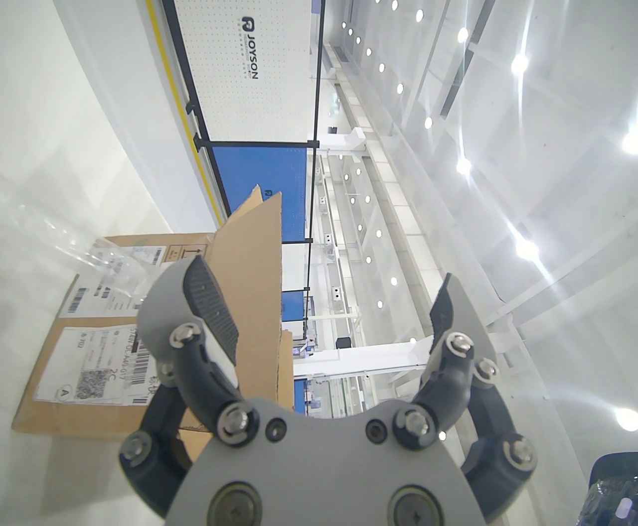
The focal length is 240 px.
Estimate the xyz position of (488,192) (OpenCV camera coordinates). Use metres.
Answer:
(2.830, -1.226, 4.073)

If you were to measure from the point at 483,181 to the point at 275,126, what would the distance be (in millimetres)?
3818

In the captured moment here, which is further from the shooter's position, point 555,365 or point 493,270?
point 493,270

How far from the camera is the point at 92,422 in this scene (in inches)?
7.63

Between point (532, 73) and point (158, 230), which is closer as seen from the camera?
point (158, 230)

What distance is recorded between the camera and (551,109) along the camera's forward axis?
2.98 m

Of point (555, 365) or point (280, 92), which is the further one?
point (555, 365)

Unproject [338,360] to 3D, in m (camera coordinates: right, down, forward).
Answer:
(0.305, 2.291, 5.521)

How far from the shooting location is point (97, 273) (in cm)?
17.1

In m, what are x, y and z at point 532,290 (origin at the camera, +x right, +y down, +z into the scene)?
(3.147, 0.430, 3.496)

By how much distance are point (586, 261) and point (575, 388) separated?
1.75m

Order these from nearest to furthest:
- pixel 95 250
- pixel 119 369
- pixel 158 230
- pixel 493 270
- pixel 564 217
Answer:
1. pixel 95 250
2. pixel 119 369
3. pixel 158 230
4. pixel 564 217
5. pixel 493 270

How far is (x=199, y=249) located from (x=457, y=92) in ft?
19.46

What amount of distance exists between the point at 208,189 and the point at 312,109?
4.370 ft

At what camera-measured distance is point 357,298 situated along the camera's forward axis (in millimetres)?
6875

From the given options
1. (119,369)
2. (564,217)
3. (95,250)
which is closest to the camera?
(95,250)

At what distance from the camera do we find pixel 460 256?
4.64 meters

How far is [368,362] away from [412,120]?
574.6 centimetres

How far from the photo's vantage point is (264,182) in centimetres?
256.8

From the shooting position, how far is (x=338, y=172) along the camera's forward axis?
26.890ft

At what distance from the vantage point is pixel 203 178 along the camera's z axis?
2.35 meters

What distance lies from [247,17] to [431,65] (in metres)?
4.84

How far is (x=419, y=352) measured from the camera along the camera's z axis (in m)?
5.13
